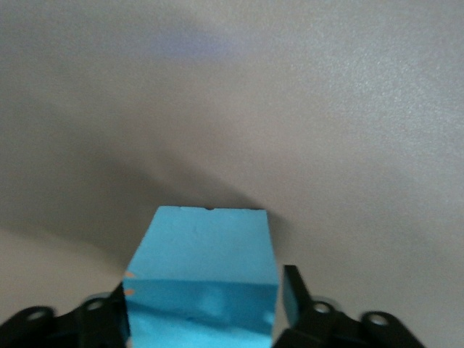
**Question:** What's the image-vertical offset of the cyan block at 200,283 from the gripper's line in the wrist camera?
**Answer:** 29 millimeters up

**Question:** Sideways, where's the cyan block at 200,283 compared to the fingertips?
**Answer:** 2 millimeters left

**Question:** Work out how far the cyan block at 200,283 is from the camera's viewpoint.
**Answer:** 102 millimeters

